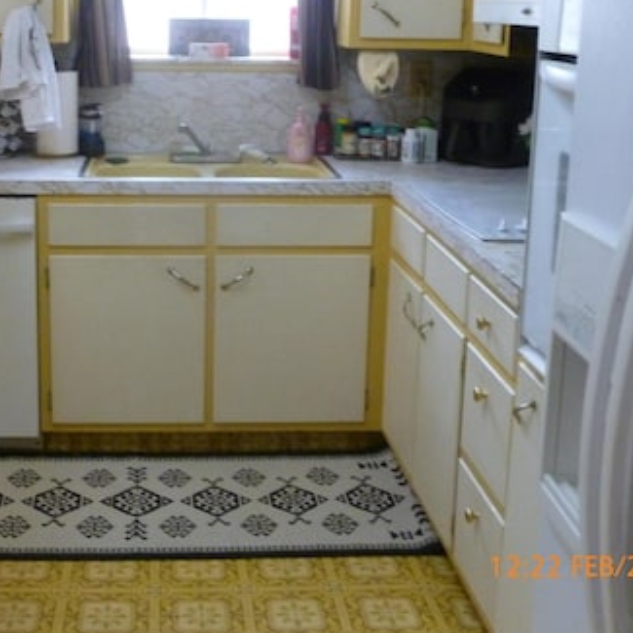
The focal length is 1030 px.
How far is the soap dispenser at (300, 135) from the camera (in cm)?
360.0
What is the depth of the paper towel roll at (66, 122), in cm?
351.0
